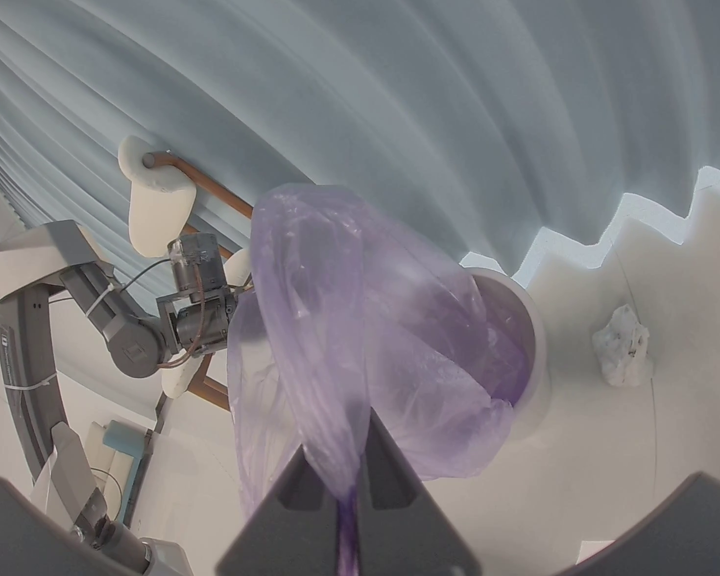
(1) Identify the one closer to the camera: pixel [487, 189] or pixel [421, 198].
Solution: Pixel [487, 189]
(2) please estimate depth for pixel [396, 139]
Solution: 37.3 cm
(3) What depth does the camera see pixel [526, 396] at?
Solution: 19.2 cm
(4) Depth reading at pixel [357, 93]?
Solution: 32.2 cm
